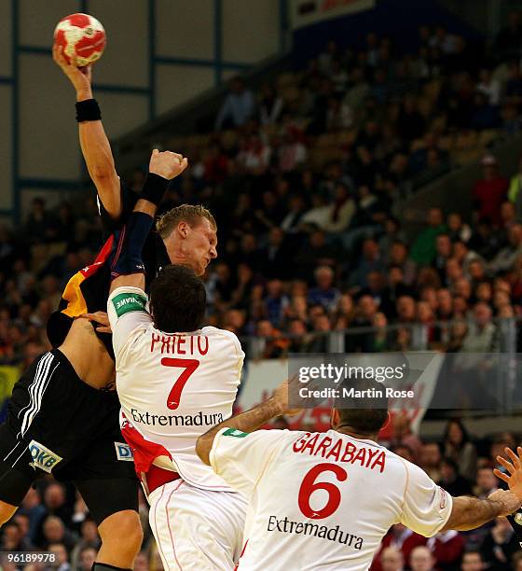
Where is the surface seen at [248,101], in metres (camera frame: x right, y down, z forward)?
(-0.23, -3.30, 46.94)

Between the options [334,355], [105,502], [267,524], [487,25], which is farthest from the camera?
[487,25]

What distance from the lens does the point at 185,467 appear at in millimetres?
11016

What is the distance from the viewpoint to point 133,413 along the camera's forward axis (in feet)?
36.4

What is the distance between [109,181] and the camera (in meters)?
12.0

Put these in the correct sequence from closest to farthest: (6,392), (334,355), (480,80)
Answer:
(334,355) → (6,392) → (480,80)

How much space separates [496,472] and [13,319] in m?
27.9

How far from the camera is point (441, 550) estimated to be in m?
22.9

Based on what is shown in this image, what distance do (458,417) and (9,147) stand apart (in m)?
23.1

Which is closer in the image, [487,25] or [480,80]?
[480,80]

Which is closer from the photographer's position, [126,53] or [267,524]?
[267,524]

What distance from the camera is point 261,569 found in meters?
9.88

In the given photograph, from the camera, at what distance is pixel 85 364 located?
12.4 meters

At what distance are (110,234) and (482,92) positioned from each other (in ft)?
86.5

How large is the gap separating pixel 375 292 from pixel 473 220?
3928mm

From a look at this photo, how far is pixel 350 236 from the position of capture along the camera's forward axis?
34.0 meters

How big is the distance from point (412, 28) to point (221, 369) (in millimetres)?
36158

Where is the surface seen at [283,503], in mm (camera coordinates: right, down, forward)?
(86, 821, 9875)

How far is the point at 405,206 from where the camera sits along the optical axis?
3556 cm

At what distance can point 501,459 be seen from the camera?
10281mm

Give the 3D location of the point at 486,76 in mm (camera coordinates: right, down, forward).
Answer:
(3308, -3061, 38469)

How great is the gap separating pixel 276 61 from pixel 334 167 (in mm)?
13382
